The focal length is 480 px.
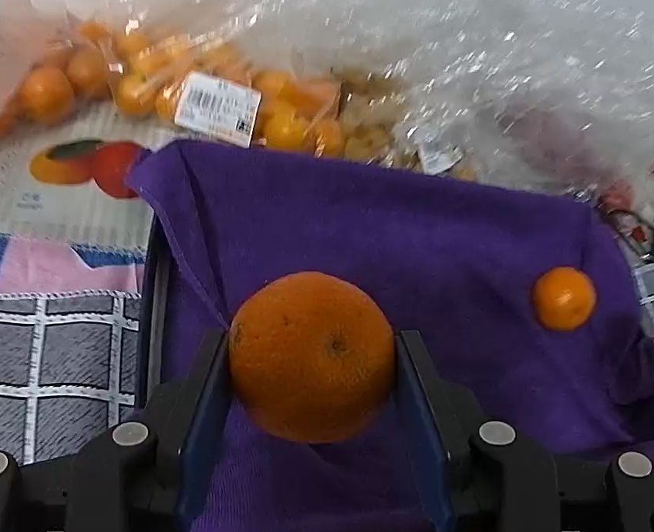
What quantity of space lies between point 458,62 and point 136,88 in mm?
222

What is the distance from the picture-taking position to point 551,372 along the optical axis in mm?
278

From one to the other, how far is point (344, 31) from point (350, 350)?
263 millimetres

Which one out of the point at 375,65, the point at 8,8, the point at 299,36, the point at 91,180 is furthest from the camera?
the point at 375,65

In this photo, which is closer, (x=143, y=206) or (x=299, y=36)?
(x=143, y=206)

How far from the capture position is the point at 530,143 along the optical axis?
329 millimetres

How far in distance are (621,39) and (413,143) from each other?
0.159 m

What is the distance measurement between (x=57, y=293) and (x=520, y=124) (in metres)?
0.313

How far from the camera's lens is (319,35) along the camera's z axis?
0.295 meters

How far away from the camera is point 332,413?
103 mm

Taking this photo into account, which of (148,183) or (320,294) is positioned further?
(148,183)

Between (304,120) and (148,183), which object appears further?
(304,120)

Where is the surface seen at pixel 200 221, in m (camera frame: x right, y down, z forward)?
(-0.067, -0.023, 0.247)

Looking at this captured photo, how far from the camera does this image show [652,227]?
16.40 inches

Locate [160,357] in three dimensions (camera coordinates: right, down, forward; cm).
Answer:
(-7.5, 4.3, 20.6)

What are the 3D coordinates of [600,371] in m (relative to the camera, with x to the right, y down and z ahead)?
(0.192, 0.078, 0.292)

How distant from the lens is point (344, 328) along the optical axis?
10.6 cm

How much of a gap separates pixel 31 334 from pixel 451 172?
0.941ft

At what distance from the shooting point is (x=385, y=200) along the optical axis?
300mm

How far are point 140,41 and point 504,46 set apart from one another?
25.1 cm

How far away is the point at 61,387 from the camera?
189 millimetres

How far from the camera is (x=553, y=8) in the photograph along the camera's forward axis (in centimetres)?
25.4

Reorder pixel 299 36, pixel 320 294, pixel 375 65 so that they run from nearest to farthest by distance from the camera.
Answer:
pixel 320 294 < pixel 299 36 < pixel 375 65
